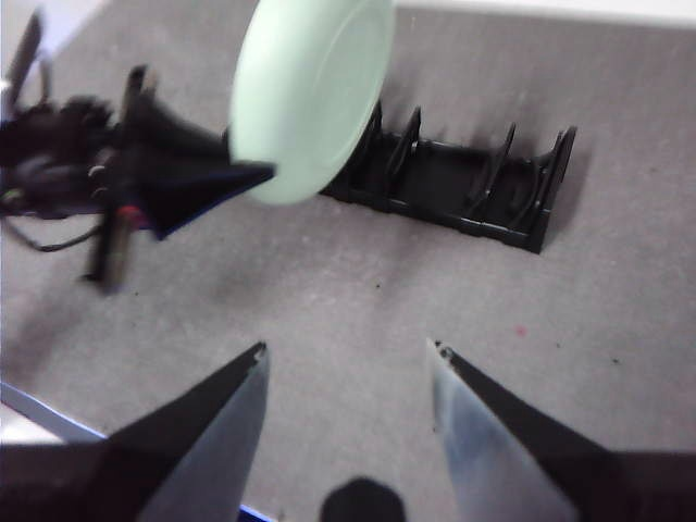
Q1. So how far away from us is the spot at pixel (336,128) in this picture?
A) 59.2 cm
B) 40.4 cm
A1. B) 40.4 cm

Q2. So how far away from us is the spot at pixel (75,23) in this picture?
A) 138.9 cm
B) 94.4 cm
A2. B) 94.4 cm

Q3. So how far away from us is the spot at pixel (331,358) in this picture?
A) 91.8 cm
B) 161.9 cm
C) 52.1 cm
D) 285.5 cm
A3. C) 52.1 cm

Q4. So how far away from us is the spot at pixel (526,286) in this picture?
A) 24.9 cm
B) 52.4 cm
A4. B) 52.4 cm

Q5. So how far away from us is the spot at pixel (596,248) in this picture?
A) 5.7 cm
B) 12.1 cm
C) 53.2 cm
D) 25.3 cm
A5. C) 53.2 cm

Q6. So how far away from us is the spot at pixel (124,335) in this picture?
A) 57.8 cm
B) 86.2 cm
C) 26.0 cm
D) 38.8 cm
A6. A) 57.8 cm

